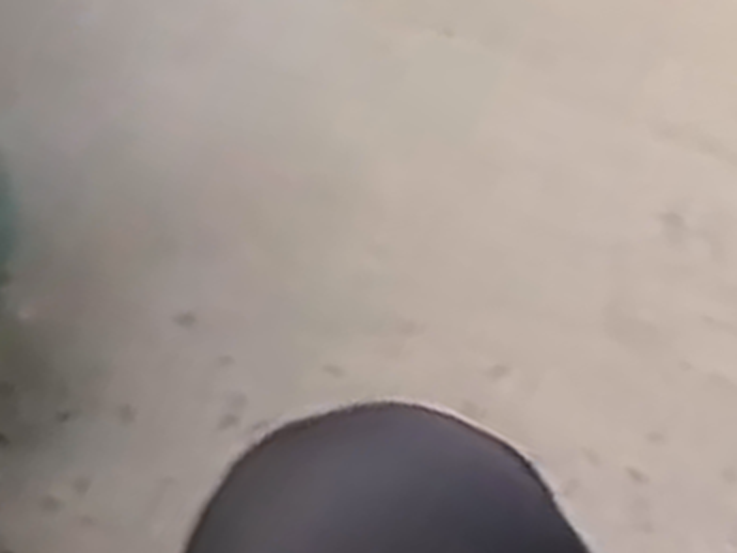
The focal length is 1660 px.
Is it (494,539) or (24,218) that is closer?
(494,539)

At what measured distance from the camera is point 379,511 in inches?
21.07

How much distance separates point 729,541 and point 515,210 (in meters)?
0.258

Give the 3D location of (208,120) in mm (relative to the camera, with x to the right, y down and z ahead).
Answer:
(-110, -107, 1132)

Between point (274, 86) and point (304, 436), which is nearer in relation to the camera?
point (304, 436)

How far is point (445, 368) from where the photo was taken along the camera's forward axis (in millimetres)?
1064

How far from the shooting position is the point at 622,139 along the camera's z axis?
1.145 metres

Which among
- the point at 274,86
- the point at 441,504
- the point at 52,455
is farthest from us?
the point at 274,86

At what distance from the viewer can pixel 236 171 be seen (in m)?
1.119

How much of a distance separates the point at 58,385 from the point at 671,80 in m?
0.472

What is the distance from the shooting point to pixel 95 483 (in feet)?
3.350

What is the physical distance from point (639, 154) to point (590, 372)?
0.522 ft

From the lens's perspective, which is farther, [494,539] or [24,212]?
[24,212]

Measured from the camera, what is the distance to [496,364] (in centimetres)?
107.2

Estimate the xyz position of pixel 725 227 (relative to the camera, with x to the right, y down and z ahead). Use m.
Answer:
(0.235, -0.033, 1.125)

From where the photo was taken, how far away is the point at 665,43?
3.892 feet

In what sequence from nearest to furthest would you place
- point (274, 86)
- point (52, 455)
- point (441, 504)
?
point (441, 504) → point (52, 455) → point (274, 86)

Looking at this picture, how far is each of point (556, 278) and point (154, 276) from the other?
0.866 ft

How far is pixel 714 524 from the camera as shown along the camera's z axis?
0.998m

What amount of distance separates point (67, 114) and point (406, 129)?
0.234m

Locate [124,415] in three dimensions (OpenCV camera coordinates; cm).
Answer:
(-15.2, 8.7, 103.6)

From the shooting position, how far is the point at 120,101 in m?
1.133

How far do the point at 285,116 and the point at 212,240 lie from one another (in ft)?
0.344
